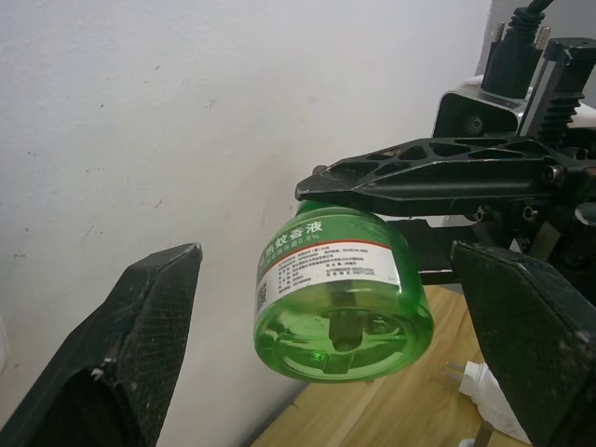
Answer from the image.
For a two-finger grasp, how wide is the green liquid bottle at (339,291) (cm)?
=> 4.4
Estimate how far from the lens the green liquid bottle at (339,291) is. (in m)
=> 0.085
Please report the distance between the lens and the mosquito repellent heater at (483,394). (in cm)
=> 29.9
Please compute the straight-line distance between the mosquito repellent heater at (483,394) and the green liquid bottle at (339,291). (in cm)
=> 28.9
